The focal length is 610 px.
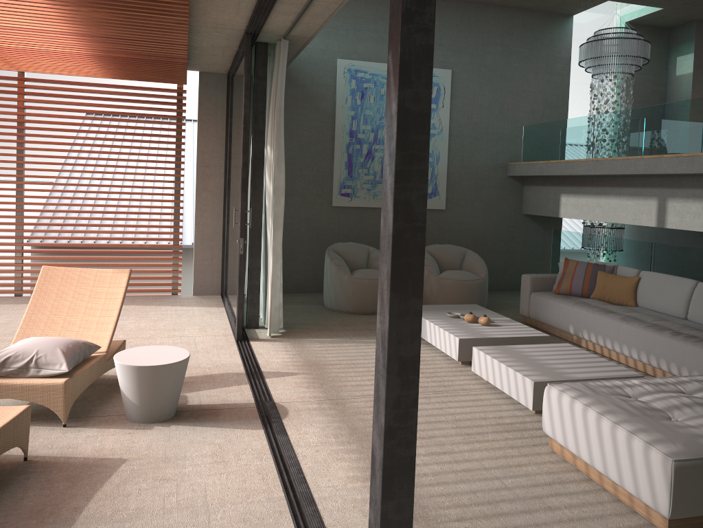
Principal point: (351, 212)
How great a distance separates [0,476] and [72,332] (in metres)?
1.44

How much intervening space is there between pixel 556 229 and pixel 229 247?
5.23 metres

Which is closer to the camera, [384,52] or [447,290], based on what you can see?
[447,290]

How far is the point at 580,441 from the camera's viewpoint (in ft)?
10.7

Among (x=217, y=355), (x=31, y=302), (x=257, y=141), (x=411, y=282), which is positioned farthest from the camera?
(x=257, y=141)

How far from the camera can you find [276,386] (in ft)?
14.9

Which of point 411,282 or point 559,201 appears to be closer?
point 411,282

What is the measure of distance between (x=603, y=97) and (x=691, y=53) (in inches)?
71.6

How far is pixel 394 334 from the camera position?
2.04m

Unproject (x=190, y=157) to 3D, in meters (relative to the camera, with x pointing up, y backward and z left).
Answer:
(1.29, -14.22, 3.77)

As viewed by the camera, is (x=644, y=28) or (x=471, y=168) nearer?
(x=471, y=168)

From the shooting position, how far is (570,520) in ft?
9.31

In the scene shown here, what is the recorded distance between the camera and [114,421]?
12.6ft

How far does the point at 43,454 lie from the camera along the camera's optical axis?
335 cm

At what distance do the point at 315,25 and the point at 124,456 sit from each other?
3813mm

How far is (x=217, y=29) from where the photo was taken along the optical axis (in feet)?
18.8

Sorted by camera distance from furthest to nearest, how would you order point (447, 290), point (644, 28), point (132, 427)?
point (644, 28), point (447, 290), point (132, 427)

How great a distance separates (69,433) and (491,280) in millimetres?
6848

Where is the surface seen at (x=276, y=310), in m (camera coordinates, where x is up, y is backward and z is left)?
(-0.97, -6.07, 0.75)

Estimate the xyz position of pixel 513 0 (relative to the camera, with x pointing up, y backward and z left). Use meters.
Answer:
(3.08, -8.80, -2.34)

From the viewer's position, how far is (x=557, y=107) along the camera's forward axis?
944 centimetres

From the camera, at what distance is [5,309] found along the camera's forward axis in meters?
6.85

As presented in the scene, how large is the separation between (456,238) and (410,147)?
722 centimetres
